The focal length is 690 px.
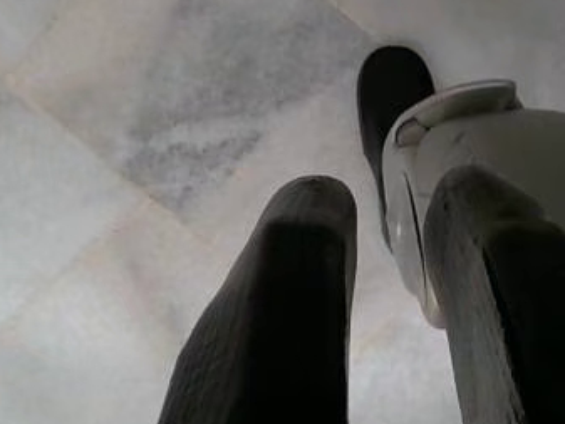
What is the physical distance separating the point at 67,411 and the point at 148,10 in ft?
1.332

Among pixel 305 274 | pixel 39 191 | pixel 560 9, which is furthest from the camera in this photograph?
pixel 39 191

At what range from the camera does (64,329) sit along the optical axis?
0.705 metres

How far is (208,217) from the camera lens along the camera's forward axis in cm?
66.0

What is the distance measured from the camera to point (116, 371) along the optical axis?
708 millimetres

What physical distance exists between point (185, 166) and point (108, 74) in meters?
0.111

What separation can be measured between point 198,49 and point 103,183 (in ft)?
0.517

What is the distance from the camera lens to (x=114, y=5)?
24.65 inches

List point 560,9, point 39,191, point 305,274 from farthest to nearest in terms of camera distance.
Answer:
point 39,191 > point 560,9 > point 305,274

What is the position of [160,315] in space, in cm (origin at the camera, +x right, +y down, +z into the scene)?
(-11.8, 10.0, 68.9)

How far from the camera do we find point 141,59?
2.081 ft

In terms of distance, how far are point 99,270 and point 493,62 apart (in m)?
0.423

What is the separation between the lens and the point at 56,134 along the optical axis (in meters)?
0.660

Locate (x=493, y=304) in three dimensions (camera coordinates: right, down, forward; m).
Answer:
(0.021, 0.009, 0.068)

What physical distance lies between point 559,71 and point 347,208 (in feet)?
1.891

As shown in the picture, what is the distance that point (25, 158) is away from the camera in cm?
66.9

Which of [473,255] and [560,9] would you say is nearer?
[473,255]

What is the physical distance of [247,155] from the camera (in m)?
0.642

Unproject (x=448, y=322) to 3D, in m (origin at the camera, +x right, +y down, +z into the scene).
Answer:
(0.023, 0.015, 0.094)

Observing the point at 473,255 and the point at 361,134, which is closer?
the point at 473,255

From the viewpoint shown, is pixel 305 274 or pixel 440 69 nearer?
pixel 305 274

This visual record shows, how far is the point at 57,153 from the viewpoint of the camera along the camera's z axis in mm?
664

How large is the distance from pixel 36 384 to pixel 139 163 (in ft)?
0.829
